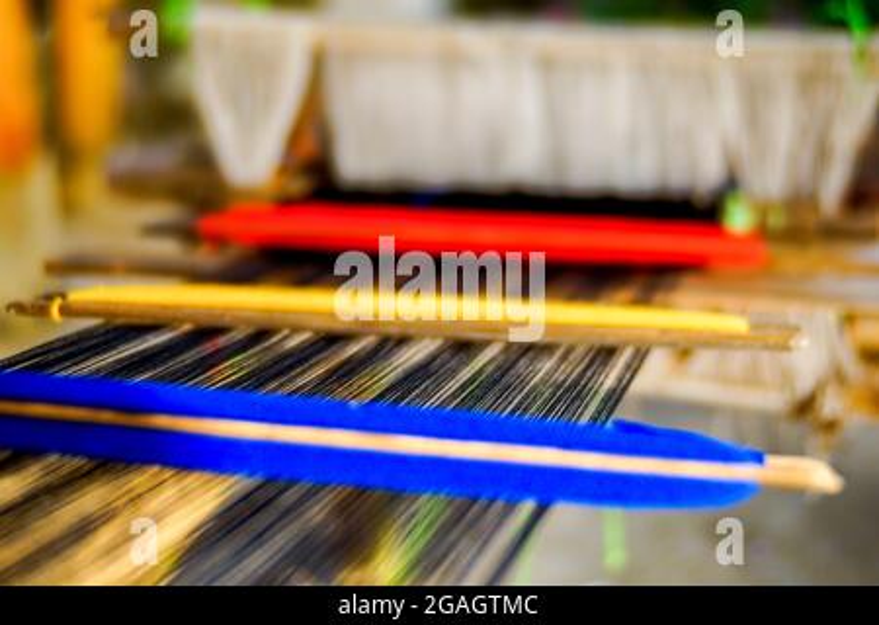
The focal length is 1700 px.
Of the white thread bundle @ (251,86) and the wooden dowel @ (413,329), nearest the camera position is the wooden dowel.
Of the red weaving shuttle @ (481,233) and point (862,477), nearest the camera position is the red weaving shuttle @ (481,233).
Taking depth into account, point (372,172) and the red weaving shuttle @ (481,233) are 0.3 m apart.
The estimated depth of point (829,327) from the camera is 1.7 m.
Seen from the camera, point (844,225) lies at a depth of 1.8 m.
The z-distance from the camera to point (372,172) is 2.0 m.
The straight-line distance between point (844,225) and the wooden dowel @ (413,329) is 0.6 m.
